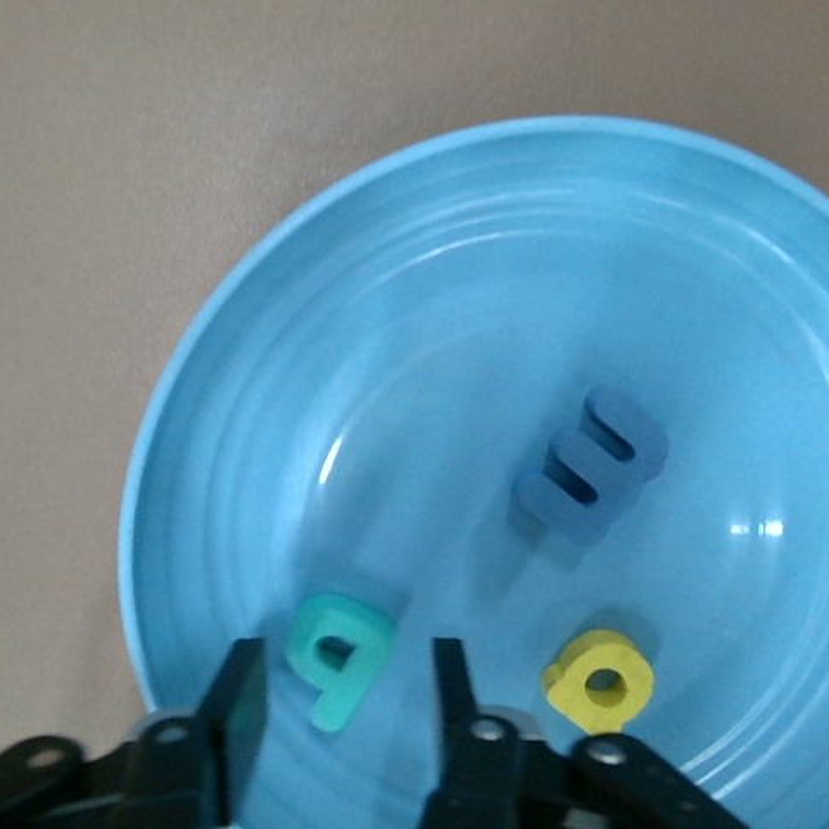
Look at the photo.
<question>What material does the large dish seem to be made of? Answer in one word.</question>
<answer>Plastic</answer>
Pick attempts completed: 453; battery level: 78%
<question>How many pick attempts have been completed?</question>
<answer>453 pick attempts</answer>
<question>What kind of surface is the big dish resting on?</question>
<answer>It is resting on a plain, smooth brownish-grey surface.</answer>
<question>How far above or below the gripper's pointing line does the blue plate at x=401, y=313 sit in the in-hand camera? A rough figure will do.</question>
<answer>9 cm up</answer>
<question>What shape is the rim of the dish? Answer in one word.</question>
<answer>Round</answer>
